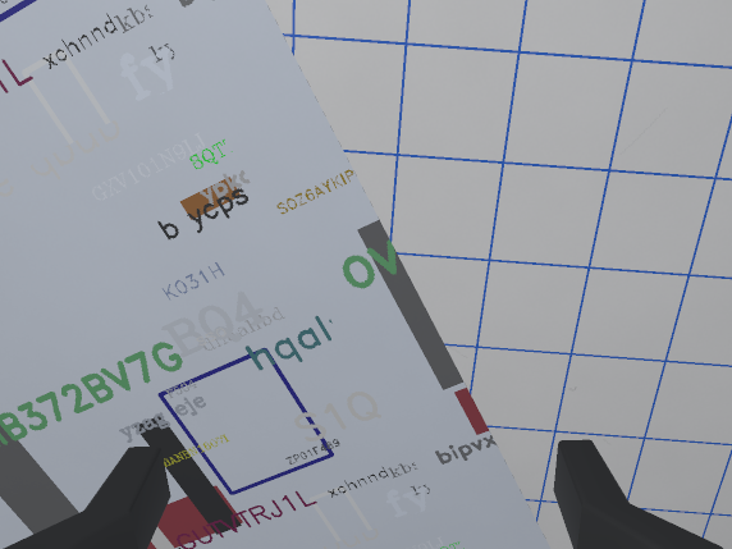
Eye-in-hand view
In the gripper's own frame, what is the left/right and up/down move toward the sheet of paper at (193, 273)?
[a] left by 50mm, up by 38mm [b] right by 50mm, up by 38mm [c] left by 50mm, down by 38mm [d] right by 50mm, down by 38mm

a

How far do I shift left or right to line up with the point at (640, 497)?
[a] right by 91mm [b] left by 91mm

a

Along the approach direction, how far is the sheet of paper past the fingertips?
[a] 73mm [b] 20mm [c] 38mm [d] 141mm

c

How far is it, along the gripper's heading, from the fingertips to the point at (640, 497)?
[a] 123mm [b] 65mm [c] 34mm

c

